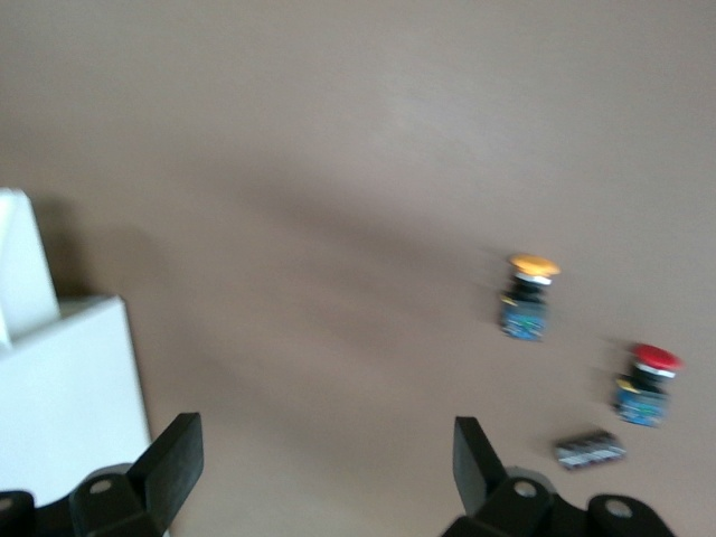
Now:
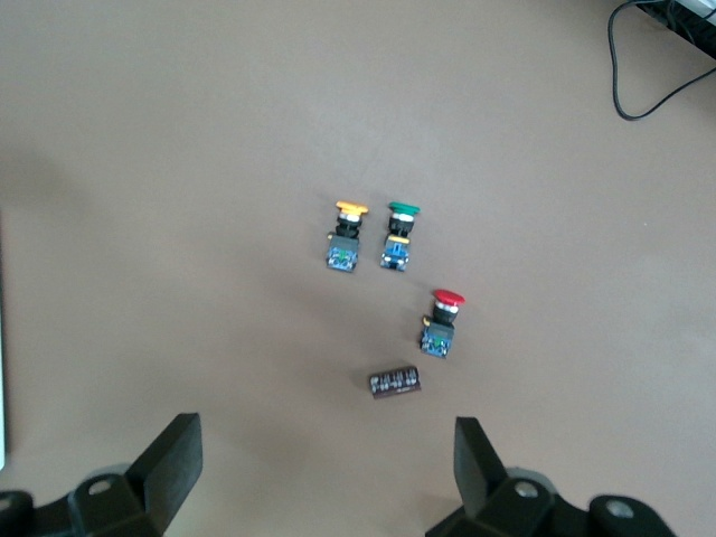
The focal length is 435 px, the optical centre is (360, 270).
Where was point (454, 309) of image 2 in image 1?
[668, 373]
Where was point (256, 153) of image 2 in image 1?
[406, 208]
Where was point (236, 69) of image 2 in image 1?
[374, 109]
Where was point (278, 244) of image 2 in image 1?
[438, 309]
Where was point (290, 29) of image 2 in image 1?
[439, 49]
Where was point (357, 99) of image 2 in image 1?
[529, 127]
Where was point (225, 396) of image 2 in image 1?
[387, 474]
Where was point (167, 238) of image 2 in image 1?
[308, 314]
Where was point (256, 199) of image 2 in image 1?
[410, 261]
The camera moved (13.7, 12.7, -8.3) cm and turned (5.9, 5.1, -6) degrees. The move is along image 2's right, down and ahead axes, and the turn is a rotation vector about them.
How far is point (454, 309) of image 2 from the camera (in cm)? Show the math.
Match in image 1: (668, 373)
Lens distortion: small
With the camera's turn undone = (668, 373) rotated by (-5.9, -5.1, 6) degrees = (608, 444)
Parallax in x = 608 - 454 = 154 px
Pixels from centre = 608 - 360 = 248 px
Depth = (focal length × move right - pixels from centre × move ahead) / parallax = (435 × 13.7 - 248 × (-8.3)) / 154 = (5959.5 - (-2058.4)) / 154 = 8017.9 / 154 = 52.1 cm
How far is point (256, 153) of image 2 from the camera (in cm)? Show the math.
Match in image 1: (406, 208)
Lens distortion: small
With the camera's turn undone = (406, 208) rotated by (-5.9, -5.1, 6) degrees = (371, 256)
Parallax in x = 371 - 256 = 115 px
Pixels from centre = 371 - 360 = 11 px
Depth = (focal length × move right - pixels from centre × move ahead) / parallax = (435 × 13.7 - 11 × (-8.3)) / 115 = (5959.5 - (-91.3)) / 115 = 6050.8 / 115 = 52.6 cm
